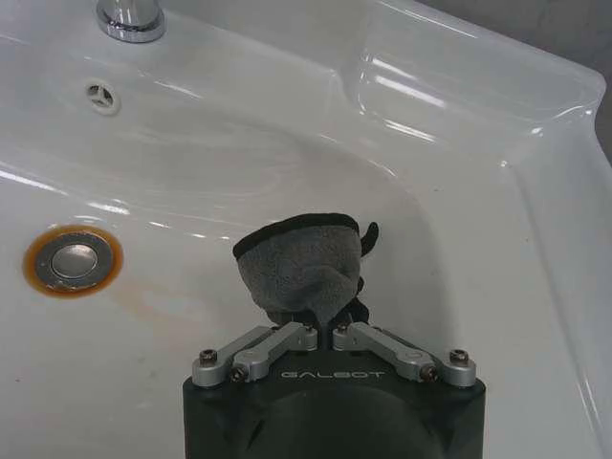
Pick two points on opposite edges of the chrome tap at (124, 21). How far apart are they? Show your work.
Physical size ≈ 4.8 cm
Opposite edges: (98, 21), (164, 21)
Size in pixels = 164 - 98 = 66 px
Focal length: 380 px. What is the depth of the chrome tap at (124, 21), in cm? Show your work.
Depth = focal length · physical size / size in pixels = 380 · 4.8 / 66 = 27.6 cm
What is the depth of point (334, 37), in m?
0.320
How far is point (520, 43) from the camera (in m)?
0.324
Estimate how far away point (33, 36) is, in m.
0.265
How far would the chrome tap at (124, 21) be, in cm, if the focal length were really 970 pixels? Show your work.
Depth = focal length · physical size / size in pixels = 970 · 4.8 / 66 = 70.5 cm
